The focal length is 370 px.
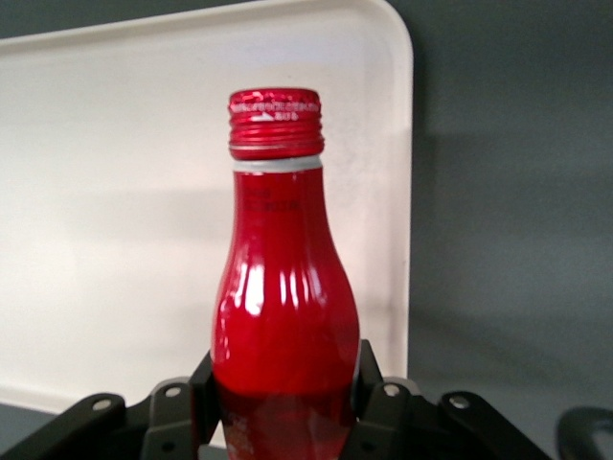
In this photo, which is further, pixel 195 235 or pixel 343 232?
pixel 195 235

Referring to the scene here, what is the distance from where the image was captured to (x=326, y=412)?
113 millimetres

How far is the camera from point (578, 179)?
180 millimetres

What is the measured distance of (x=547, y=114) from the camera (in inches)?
7.01

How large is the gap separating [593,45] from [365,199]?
0.415 ft

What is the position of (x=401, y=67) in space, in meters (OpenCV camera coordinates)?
(0.047, -0.083, 0.188)

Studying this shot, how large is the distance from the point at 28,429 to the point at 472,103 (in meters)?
0.421

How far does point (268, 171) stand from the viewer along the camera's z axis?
0.100 metres

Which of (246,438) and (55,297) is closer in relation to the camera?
(246,438)

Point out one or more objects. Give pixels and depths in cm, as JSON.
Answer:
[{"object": "bottle", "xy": [283, 287], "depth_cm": 10.3}, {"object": "tray", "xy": [115, 192], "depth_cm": 24.5}]

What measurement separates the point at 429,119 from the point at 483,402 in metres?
0.141

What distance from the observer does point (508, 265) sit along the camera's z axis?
0.639ft

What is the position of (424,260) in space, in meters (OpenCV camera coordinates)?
(0.063, 0.017, 0.205)

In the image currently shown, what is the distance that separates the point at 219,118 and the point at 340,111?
72mm

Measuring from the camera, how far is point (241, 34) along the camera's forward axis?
20.6 centimetres

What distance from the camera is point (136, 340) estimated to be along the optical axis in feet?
0.866

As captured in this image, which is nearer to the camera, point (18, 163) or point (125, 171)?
point (125, 171)

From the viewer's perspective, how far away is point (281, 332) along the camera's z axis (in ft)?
0.337
